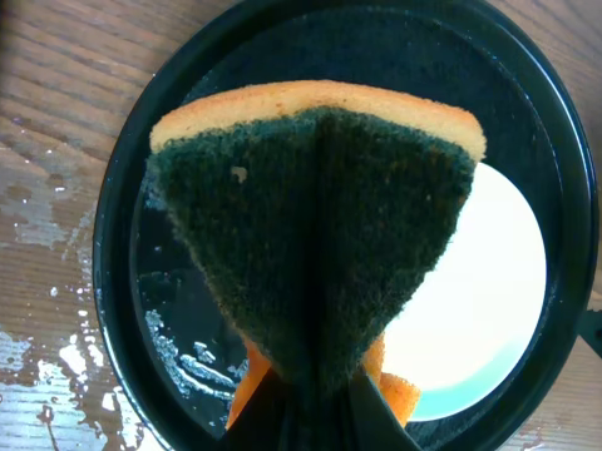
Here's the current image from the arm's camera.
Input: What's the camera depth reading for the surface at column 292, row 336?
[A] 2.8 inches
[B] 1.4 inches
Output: [A] 2.8 inches
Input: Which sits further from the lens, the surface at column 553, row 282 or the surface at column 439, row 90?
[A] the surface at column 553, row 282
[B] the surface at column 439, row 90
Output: [A] the surface at column 553, row 282
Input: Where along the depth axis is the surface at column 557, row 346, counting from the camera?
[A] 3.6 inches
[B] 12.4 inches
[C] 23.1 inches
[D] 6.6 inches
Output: [B] 12.4 inches
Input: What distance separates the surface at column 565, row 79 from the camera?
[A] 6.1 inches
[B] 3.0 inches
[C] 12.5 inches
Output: [C] 12.5 inches
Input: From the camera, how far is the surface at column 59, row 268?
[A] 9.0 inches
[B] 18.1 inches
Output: [A] 9.0 inches
